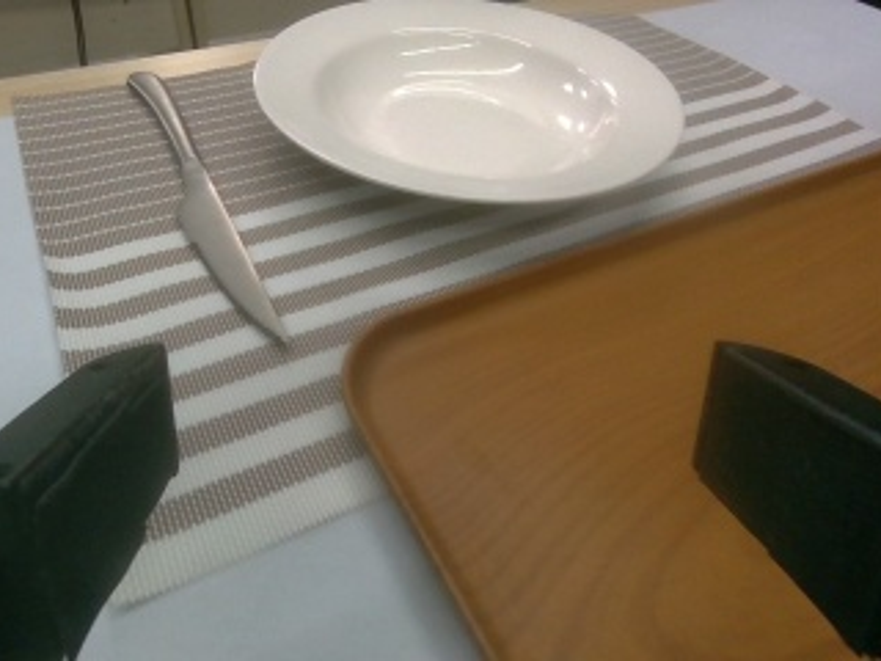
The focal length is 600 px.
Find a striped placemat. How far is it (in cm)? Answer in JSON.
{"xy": [362, 249], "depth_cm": 25.8}
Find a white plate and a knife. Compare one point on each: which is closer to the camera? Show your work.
White plate: pixel (477, 103), depth: about 33.7 cm
Knife: pixel (205, 218), depth: about 26.1 cm
Compare the depths: 26.1 < 33.7
Answer: knife
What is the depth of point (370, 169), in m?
0.243
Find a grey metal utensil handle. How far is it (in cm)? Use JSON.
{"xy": [144, 81], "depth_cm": 33.8}
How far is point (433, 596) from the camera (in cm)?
16.5
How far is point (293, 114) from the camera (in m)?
0.272
